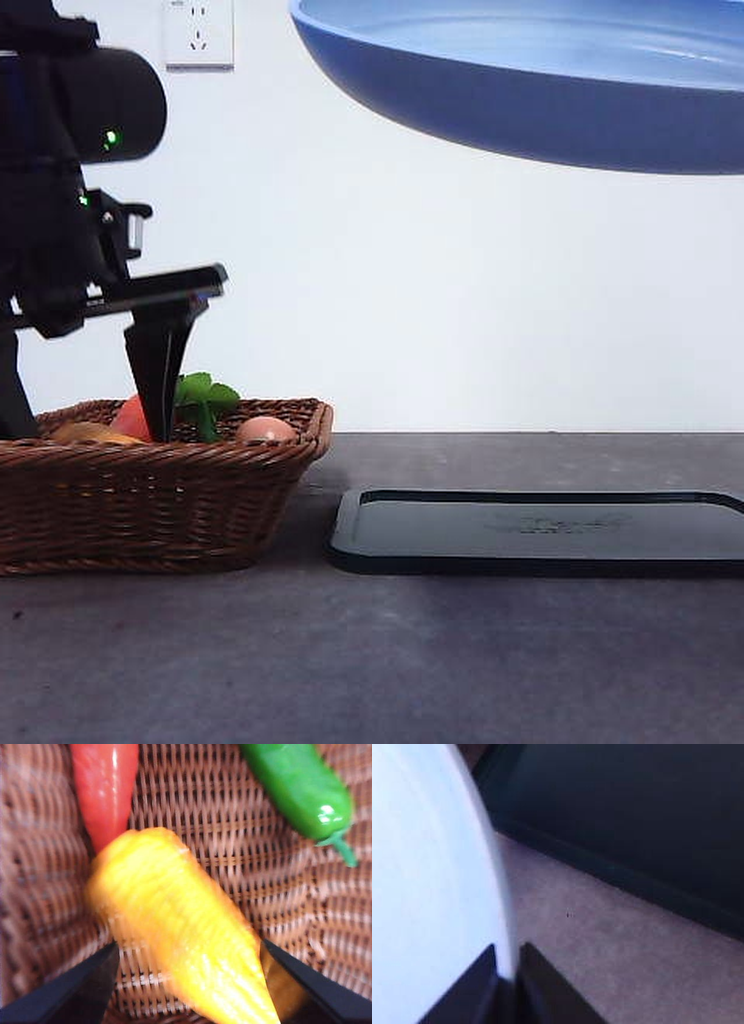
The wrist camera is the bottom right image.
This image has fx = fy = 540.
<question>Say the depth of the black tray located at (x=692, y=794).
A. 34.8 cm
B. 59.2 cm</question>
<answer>A.</answer>
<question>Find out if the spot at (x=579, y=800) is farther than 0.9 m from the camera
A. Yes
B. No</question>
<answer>B.</answer>
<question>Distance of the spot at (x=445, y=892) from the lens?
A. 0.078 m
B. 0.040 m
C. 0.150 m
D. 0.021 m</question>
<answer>C.</answer>
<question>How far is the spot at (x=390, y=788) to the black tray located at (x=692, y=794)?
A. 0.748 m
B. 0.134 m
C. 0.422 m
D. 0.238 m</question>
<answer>D.</answer>
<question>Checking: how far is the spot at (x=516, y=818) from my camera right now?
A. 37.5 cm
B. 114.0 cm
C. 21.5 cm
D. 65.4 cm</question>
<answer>A.</answer>
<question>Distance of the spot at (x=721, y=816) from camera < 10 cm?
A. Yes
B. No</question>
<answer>B.</answer>
